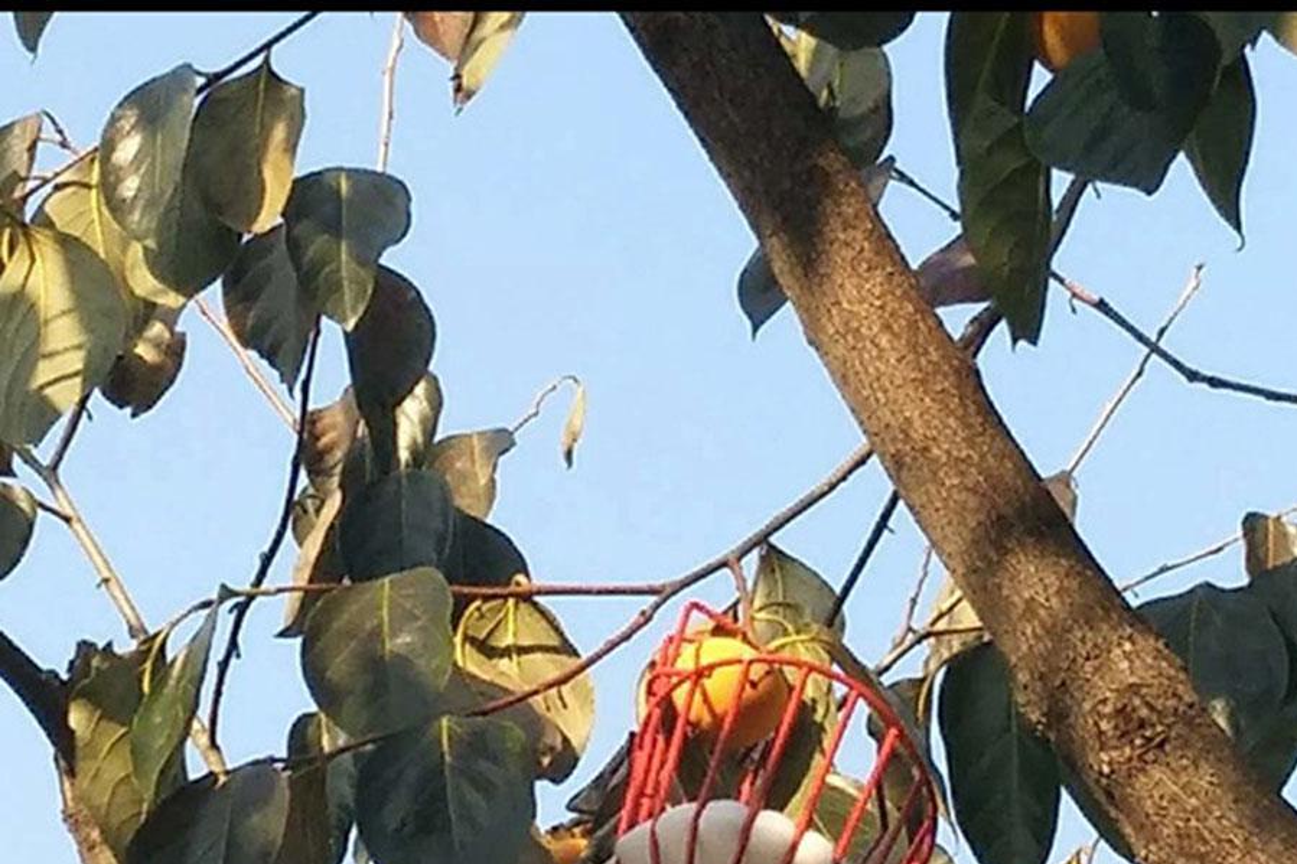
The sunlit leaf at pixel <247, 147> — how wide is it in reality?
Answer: 0.2 ft
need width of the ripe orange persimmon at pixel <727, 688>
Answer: 0.2 ft
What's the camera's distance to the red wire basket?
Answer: 6.8 ft
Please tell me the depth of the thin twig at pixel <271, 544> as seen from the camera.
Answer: 8.4 ft
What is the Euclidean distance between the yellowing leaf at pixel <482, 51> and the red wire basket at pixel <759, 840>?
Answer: 2.5 ft
